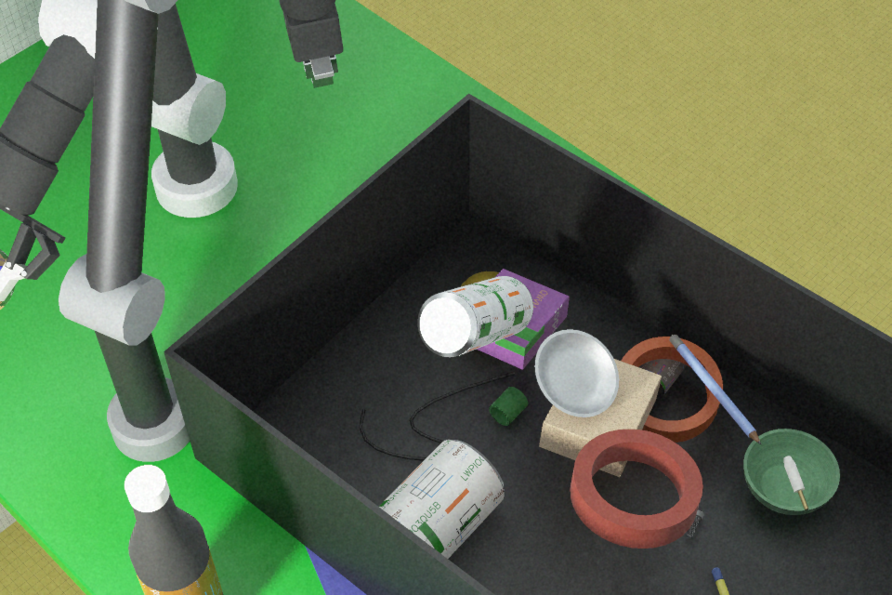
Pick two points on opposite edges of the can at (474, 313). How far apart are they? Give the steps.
Physical size ≈ 5.1 cm
Edge pixels: (465, 286), (485, 345)
Size in the image = √((485 − 465)² + (345 − 286)²) = 62 px
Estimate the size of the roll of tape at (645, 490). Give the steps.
Physical size ≈ 10.3 cm
Edge pixels: (573, 470), (698, 506)
Size in the image = √((698 − 573)² + (506 − 470)²) = 130 px
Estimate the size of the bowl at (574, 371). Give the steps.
Physical size ≈ 7.9 cm
Edge pixels: (544, 341), (609, 405)
Size in the image = √((609 − 544)² + (405 − 341)²) = 91 px
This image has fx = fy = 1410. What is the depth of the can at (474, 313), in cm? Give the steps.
Distance from the camera = focal length × physical size / size in the image = 1410 × 5.1 / 62 = 116.0 cm
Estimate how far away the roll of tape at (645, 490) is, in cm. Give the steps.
Distance from the camera = focal length × physical size / size in the image = 1410 × 10.3 / 130 = 111.7 cm
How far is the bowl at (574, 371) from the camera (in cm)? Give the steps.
Distance from the camera = focal length × physical size / size in the image = 1410 × 7.9 / 91 = 122.4 cm
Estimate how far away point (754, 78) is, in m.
2.77
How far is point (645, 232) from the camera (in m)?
1.31
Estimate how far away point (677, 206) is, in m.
2.57
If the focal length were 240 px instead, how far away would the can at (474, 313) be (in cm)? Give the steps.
Distance from the camera = focal length × physical size / size in the image = 240 × 5.1 / 62 = 19.7 cm
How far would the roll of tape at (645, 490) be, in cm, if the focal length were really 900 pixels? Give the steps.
Distance from the camera = focal length × physical size / size in the image = 900 × 10.3 / 130 = 71.3 cm
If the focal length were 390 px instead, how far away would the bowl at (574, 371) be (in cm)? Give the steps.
Distance from the camera = focal length × physical size / size in the image = 390 × 7.9 / 91 = 33.9 cm
